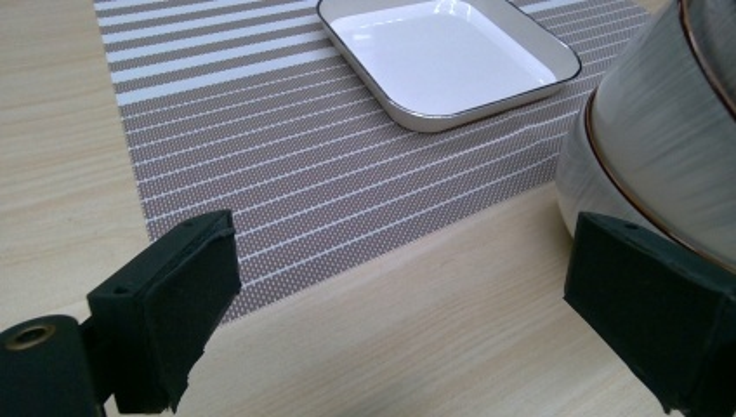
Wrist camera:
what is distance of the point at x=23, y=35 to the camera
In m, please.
0.251 meters from the camera.

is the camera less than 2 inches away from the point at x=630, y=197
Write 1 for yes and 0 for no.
0

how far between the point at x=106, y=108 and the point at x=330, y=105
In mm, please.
It comes to 131 millimeters.

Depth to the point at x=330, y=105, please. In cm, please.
I'd estimate 23.8 centimeters.

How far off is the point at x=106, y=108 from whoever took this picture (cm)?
Somewhere near 21.9 centimeters.

